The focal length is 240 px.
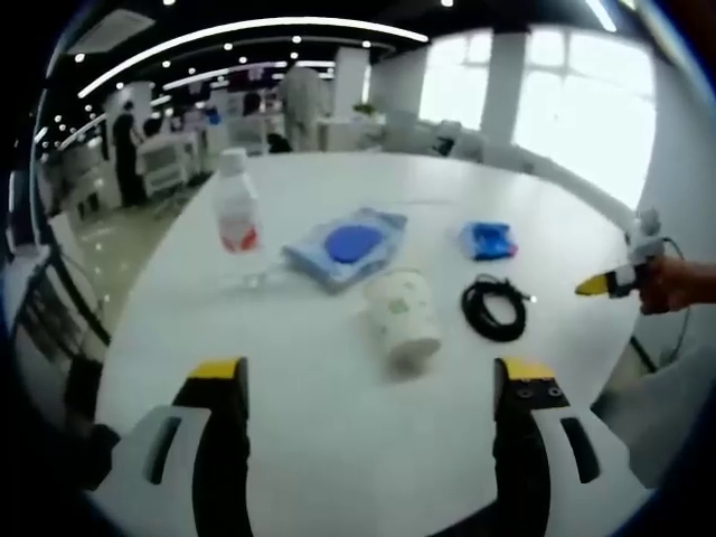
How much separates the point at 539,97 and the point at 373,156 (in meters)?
2.464

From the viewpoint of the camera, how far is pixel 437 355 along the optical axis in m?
0.239

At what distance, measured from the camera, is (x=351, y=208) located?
1.673 ft

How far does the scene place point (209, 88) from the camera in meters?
1.983

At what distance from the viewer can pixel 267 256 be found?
0.347 m

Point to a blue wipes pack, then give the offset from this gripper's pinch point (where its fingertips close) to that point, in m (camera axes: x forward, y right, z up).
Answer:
(346,246), offset (0.243, -0.030, 0.076)

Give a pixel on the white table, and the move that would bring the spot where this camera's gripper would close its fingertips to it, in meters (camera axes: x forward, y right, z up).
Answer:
(323,380), offset (0.081, -0.039, -0.062)

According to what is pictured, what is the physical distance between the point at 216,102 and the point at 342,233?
3.360m

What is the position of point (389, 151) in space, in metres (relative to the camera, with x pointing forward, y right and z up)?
(2.139, 0.218, 1.089)

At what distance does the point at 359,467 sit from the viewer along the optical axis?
0.459ft

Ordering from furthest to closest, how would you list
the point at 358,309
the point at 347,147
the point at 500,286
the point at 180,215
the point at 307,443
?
the point at 347,147, the point at 180,215, the point at 500,286, the point at 358,309, the point at 307,443

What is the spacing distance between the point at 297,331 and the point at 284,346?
2.3cm

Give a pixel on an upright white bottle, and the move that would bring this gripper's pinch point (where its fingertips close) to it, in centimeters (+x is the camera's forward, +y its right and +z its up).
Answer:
[235,204], offset (9.6, -13.8, 11.3)

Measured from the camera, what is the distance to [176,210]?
2020 millimetres

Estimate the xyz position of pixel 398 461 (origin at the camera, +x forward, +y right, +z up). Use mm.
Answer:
(146, 26, -165)

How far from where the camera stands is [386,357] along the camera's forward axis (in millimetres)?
234

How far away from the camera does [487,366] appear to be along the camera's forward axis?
227mm

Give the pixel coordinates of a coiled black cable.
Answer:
[493,308]

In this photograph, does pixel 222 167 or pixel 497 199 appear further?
pixel 497 199

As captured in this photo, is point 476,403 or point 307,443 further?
point 476,403

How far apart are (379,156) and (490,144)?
3.309ft

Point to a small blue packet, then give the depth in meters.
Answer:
[488, 238], 0.425 meters

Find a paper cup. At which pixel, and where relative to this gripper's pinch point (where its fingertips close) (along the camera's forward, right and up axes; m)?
(403, 316), offset (0.090, 0.036, 0.002)
